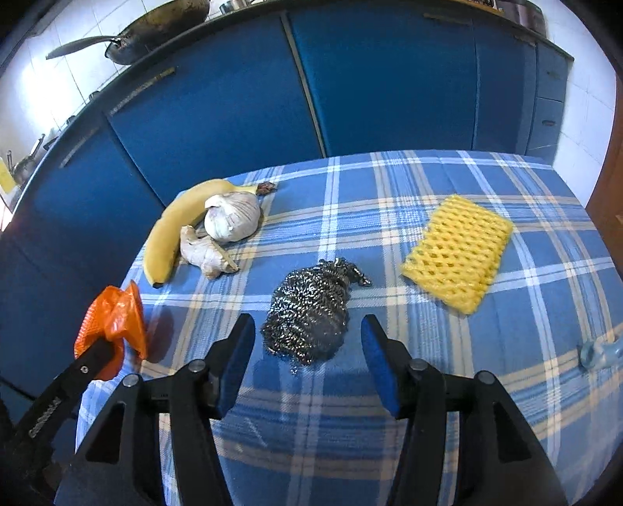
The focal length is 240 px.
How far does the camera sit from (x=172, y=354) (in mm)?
152

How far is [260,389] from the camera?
0.409 feet

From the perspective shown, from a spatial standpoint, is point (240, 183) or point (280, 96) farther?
point (280, 96)

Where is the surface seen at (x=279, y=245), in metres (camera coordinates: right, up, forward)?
(-0.025, 0.010, 0.193)

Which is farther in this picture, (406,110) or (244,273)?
(406,110)

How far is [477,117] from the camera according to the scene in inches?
18.31

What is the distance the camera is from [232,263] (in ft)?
0.597

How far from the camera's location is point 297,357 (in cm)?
11.1

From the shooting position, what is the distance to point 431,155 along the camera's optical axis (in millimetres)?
222

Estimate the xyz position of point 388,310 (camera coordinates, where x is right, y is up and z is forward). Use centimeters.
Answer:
(4.7, -3.2, 13.6)

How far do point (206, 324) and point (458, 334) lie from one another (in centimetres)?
17.1

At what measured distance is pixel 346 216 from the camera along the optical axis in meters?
0.192

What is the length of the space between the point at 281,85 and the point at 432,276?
41.8 centimetres

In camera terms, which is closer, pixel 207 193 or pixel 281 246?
pixel 281 246

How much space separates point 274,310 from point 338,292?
0.119ft

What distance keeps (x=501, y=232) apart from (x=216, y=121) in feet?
1.516

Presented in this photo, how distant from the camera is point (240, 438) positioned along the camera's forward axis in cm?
10.6
